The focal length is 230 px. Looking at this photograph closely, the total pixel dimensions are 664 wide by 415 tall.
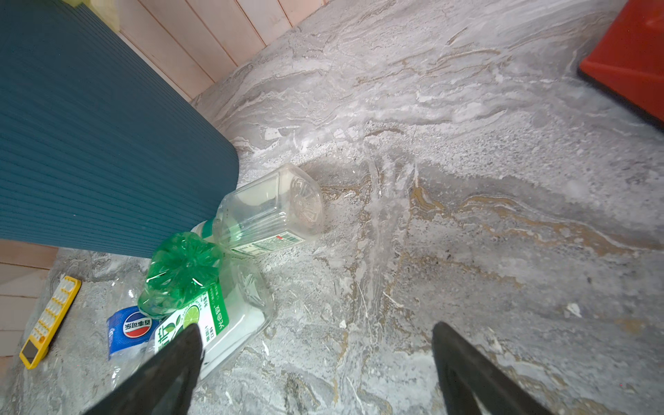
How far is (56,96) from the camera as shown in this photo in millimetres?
167

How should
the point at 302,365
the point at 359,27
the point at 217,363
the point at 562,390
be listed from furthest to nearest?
the point at 359,27 → the point at 217,363 → the point at 302,365 → the point at 562,390

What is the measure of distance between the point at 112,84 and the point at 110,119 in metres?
0.028

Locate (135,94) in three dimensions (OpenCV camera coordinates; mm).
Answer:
(-167, -95, 214)

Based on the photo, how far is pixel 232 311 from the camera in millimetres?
196

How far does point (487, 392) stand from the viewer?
0.211 feet

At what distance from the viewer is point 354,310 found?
0.189 meters

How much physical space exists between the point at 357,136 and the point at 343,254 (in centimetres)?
12.2

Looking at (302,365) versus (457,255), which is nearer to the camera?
(457,255)

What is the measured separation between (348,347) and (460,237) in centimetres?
11.6

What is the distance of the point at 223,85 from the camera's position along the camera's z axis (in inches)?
18.48

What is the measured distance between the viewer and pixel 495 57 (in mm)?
210

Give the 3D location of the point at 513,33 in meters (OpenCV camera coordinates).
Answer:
(0.179, -0.144, 0.210)

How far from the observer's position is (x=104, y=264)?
1.431 feet

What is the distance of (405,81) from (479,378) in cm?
25.4

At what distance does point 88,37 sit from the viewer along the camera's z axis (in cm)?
18.6

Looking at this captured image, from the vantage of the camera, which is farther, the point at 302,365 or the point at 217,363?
the point at 217,363

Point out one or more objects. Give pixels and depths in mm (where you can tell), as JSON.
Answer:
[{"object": "clear square bottle", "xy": [273, 208]}, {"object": "green bottle", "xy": [183, 277], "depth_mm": 187}, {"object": "lime-labelled bottle", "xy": [215, 315], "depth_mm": 202}, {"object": "Pepsi-labelled bottle", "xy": [132, 330], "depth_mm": 258}]
